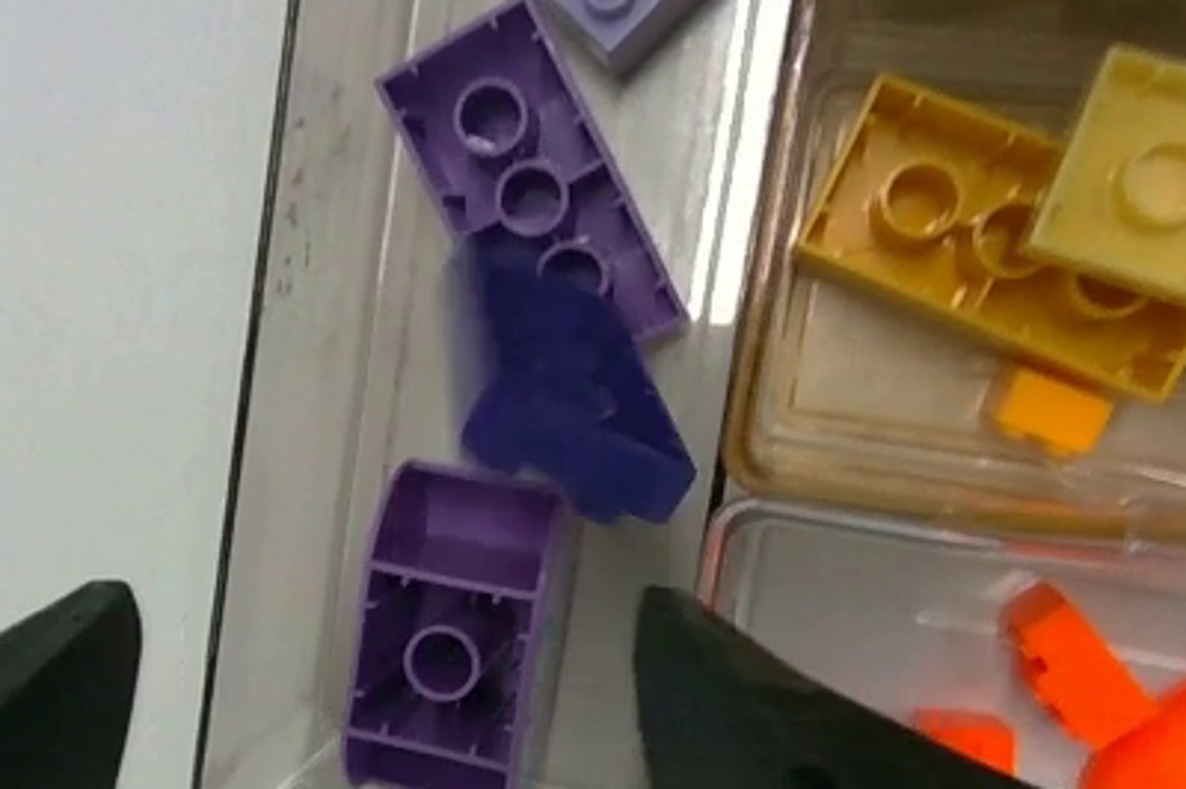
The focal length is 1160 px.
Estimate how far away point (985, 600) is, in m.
0.215
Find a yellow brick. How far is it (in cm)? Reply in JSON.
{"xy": [929, 203], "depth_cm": 19.3}
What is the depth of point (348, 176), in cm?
23.9
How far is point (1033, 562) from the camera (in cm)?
21.1
